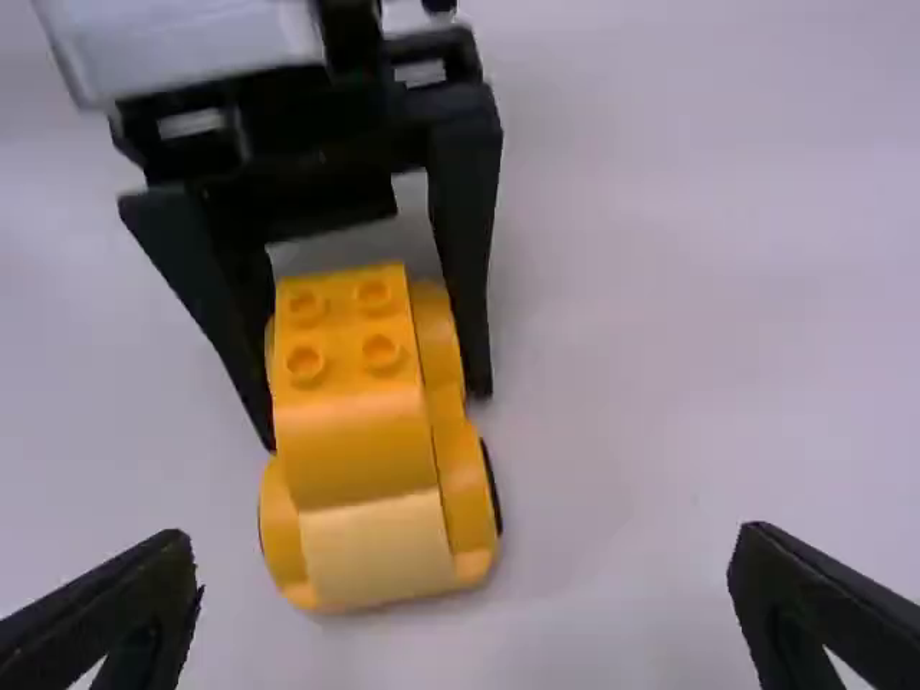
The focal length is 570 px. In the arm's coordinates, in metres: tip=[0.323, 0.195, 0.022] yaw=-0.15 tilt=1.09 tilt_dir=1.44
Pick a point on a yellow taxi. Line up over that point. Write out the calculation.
Yellow taxi: pixel (357, 450)
Where the gripper would land: (476, 628)
Gap right in the image ≈ -0.024 m
Gap up in the image ≈ 0.028 m
Image right, in the arm's axes = (cos(yaw), sin(yaw)) = (cos(-0.15), sin(-0.15)) = (0.989, -0.149)
Image up, in the arm's axes = (-sin(yaw), cos(yaw)) = (0.149, 0.989)
Move = gap right × image right + gap up × image up = -0.024 × (0.989, -0.149) + 0.028 × (0.149, 0.989) = (-0.020, 0.031) m
New position = tip + move = (0.323, 0.195) + (-0.020, 0.031) = (0.303, 0.226) m
Length of the move = √((-0.020)² + 0.031²) = 0.037 m
Already lined up (within 0.02 m)? 0.037 ≥ 0.02, so no
